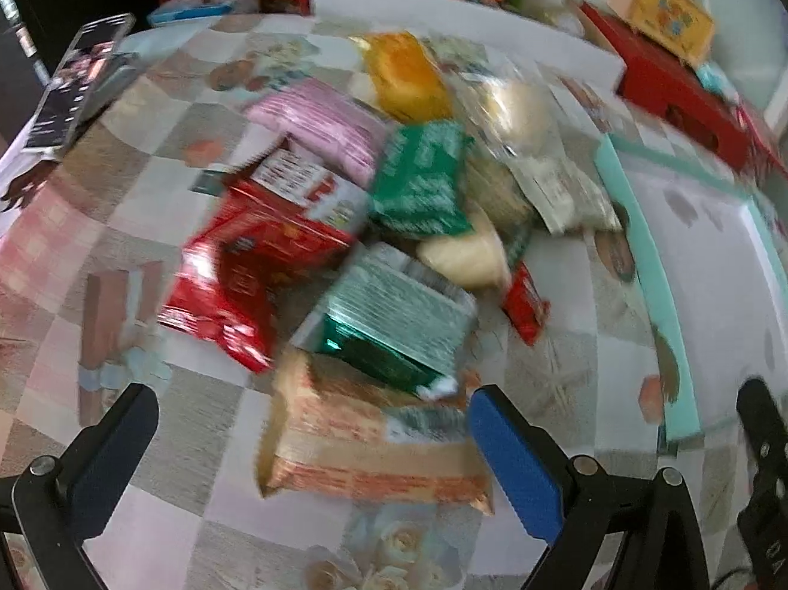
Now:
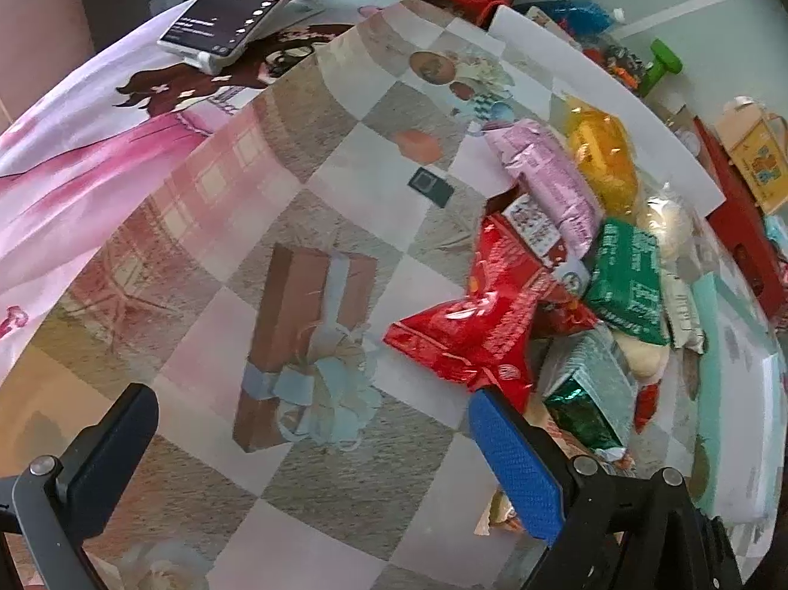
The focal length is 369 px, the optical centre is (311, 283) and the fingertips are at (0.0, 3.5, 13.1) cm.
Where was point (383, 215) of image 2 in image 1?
[166, 224]
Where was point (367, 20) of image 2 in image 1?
[161, 63]
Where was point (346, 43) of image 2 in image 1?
[135, 95]
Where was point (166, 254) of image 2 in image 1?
[14, 304]
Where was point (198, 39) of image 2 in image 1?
[46, 138]
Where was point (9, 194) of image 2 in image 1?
out of view
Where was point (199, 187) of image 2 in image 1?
[25, 253]
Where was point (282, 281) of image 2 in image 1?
[95, 300]
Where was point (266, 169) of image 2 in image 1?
[74, 224]
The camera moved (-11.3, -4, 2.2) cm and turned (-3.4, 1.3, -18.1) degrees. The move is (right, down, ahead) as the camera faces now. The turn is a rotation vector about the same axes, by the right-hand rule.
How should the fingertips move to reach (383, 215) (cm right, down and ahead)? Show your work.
Same point in image 1: (166, 224)
Lens distortion: small
Without the rotation = (166, 224) rotated by (3.4, -1.3, 18.1) degrees = (184, 156)
Disparity in x = 184 - 383 = -199 px
Pixels from centre = 184 - 311 = -127 px
Depth = (focal length * move right - pixels from centre * move ahead) / disparity = (369 * (-11.3) - (-127) * 2.2) / (-199) = (-4169.7 - (-279.4)) / (-199) = -3890.3 / (-199) = 19.5 cm
Right of the camera = (x - centre x) * depth / focal length = (383 - 311) * 19.5 / 369 = 3.8 cm
Down from the camera = (y - centre y) * depth / focal length = (215 - 283) * 19.5 / 369 = -3.6 cm
Offset = (right, down, depth) - fingertips = (3.8, -3.6, 19.5) - (0.0, 3.5, 13.1) = (3.8, -7.1, 6.4) cm
Would the fingertips close on that exact spot? no
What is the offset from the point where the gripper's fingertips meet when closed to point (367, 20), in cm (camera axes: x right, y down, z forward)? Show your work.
Same point in image 1: (161, 63)
Lens distortion: too large to triangulate
Depth: about 22.9 cm
Right of the camera: about 4.3 cm
Down from the camera: about -20.3 cm
Offset = (right, down, depth) - fingertips = (4.3, -20.3, 22.9) - (0.0, 3.5, 13.1) = (4.3, -23.8, 9.8) cm
Would the fingertips close on that exact spot? no
